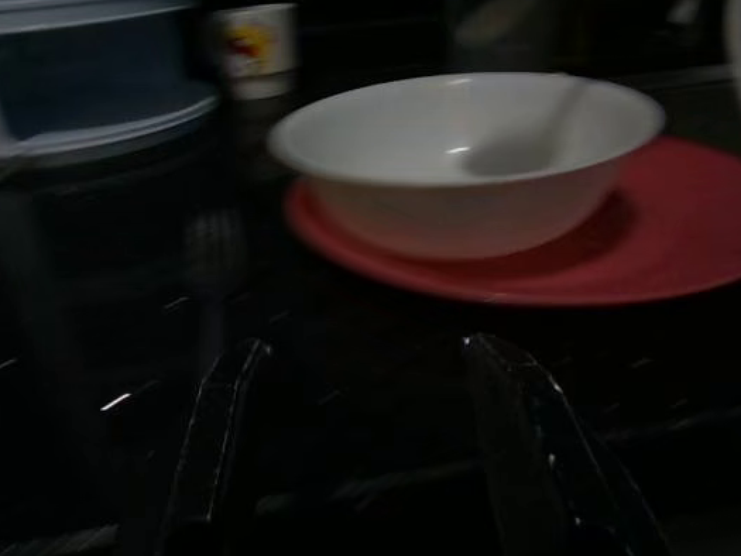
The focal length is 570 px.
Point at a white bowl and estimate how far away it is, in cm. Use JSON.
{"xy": [412, 164], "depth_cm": 31.1}
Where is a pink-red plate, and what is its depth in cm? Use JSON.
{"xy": [685, 226], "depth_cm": 24.8}
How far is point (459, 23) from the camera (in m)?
0.551
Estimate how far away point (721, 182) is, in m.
0.266
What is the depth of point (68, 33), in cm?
46.4
